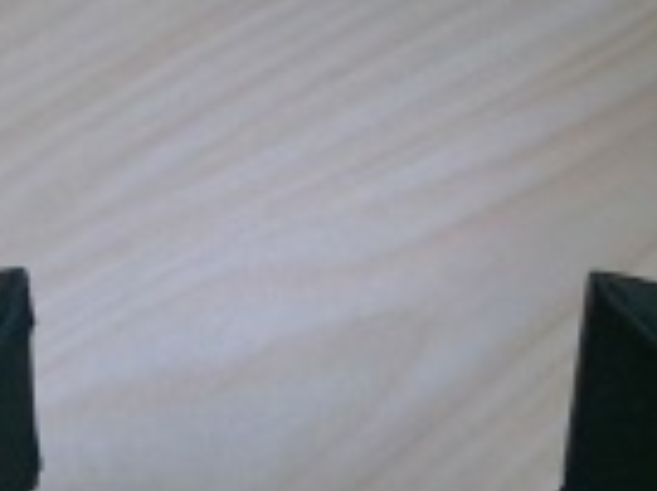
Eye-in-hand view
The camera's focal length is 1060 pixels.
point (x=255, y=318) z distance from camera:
19 cm.
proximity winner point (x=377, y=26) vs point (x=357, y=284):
Point (x=357, y=284).
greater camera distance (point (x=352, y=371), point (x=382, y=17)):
Point (x=382, y=17).
